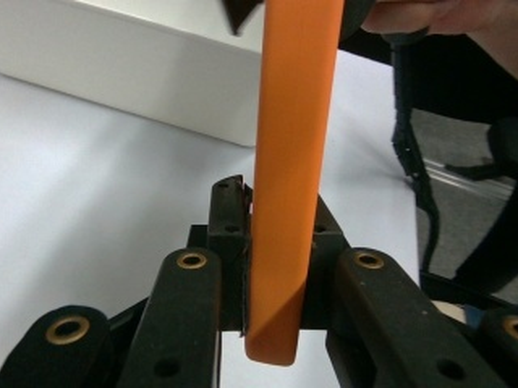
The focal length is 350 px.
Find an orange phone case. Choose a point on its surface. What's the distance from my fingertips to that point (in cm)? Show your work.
Where the fingertips would meet: pixel (256, 217), depth ~ 11.4 cm
Orange phone case: pixel (301, 20), depth ~ 6.2 cm
Forward = object depth - fingertip depth = 6.2 - 11.4 = -5.2 cm
Right of the fingertips ~ 0.4 cm
Down from the fingertips ~ -3.8 cm
Total distance = sqrt(forward**2 + right**2 + down**2) = sqrt((-5.2)**2 + 0.4**2 + (-3.8)**2) = 6.5 cm
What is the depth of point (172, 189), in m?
0.273
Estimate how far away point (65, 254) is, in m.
0.229
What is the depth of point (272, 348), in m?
0.086
